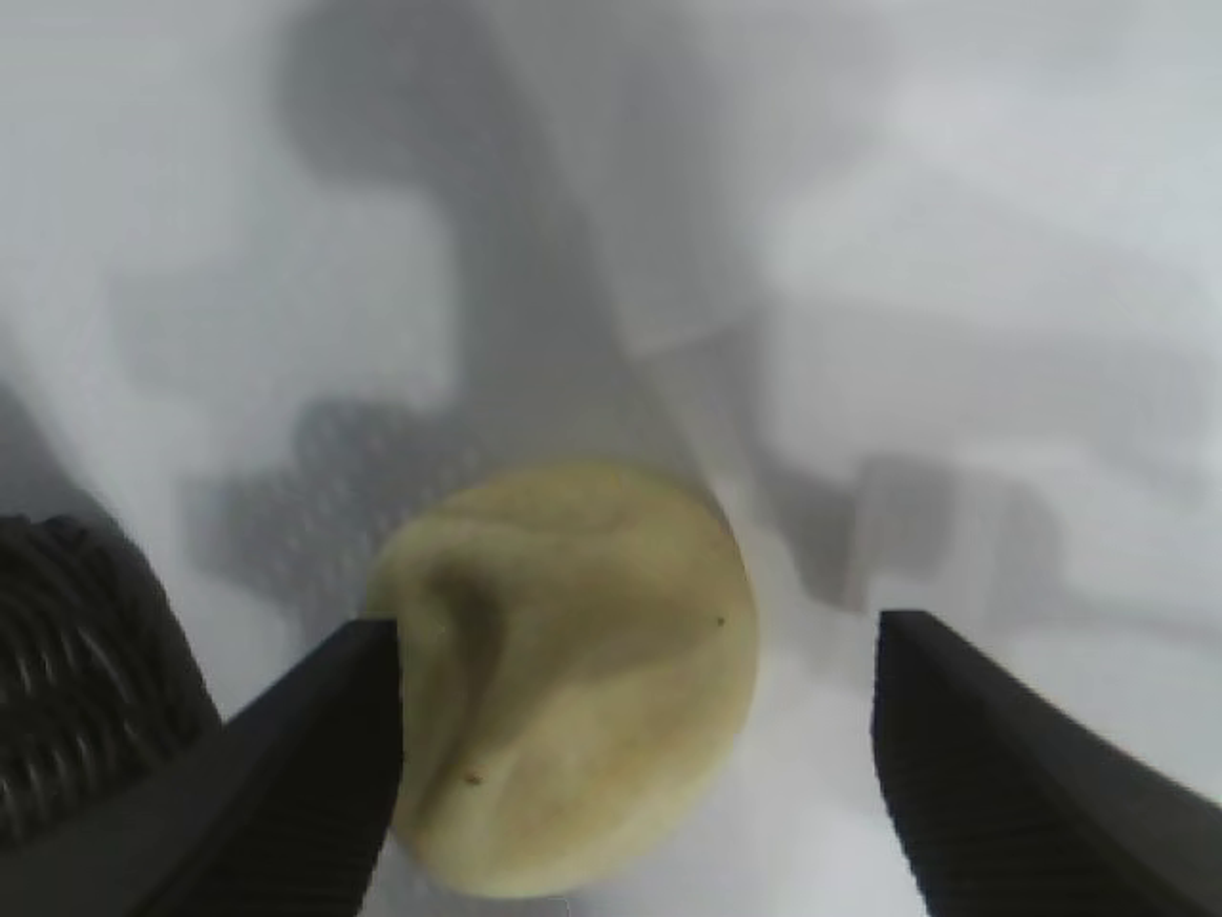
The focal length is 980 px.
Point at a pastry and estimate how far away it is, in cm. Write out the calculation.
Pixel: (575, 669)
Opposite edges: (547, 467), (593, 879)
Span in pixels = √((593 - 547)² + (879 - 467)²) = 415 px
True span ≈ 5.8 cm
Depth = focal length × true span / span in pixels = 980 × 5.8 / 415 = 13.7 cm
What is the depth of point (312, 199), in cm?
17.7
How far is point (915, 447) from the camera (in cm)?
14.6
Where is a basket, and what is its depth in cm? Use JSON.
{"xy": [77, 726], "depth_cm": 17.2}
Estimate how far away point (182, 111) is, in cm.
18.4
